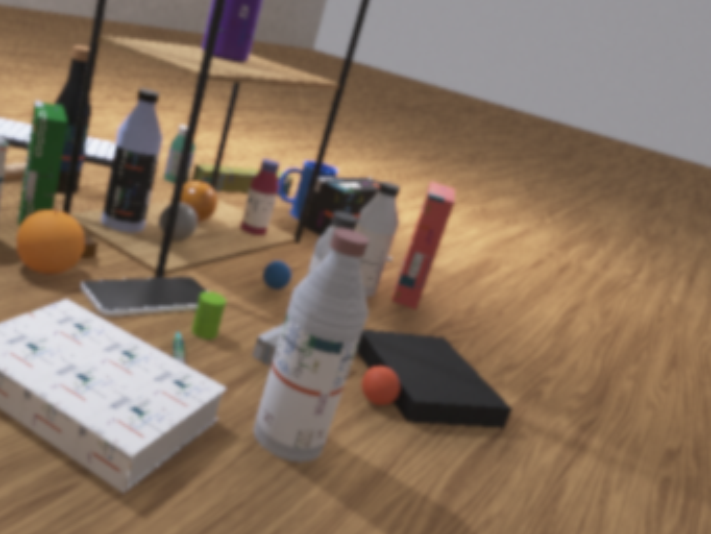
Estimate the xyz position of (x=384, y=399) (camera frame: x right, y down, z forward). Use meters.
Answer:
(0.027, 0.137, 0.753)

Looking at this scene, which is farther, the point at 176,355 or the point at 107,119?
the point at 107,119

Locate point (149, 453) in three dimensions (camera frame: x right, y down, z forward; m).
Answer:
(-0.163, 0.148, 0.543)

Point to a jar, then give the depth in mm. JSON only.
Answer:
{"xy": [238, 11], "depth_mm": 955}

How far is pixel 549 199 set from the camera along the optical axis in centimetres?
219.7

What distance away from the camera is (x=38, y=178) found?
829mm

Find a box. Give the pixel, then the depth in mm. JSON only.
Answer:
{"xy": [42, 159], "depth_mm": 821}

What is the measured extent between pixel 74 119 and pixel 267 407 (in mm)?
625

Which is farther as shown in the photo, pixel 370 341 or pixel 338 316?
pixel 370 341

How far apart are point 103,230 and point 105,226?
0.02m

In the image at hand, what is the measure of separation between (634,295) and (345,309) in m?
1.04

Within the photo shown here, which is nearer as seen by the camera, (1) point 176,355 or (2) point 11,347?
(2) point 11,347

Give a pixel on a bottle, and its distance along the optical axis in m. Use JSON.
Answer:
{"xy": [134, 165], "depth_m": 0.934}

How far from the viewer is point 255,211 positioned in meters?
1.10

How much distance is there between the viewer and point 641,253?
6.051 feet

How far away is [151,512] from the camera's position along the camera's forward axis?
517mm

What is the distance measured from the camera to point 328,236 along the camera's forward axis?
34.28 inches

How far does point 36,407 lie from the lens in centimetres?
54.1

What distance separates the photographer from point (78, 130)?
912mm

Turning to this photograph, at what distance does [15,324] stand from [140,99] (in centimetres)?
41.8
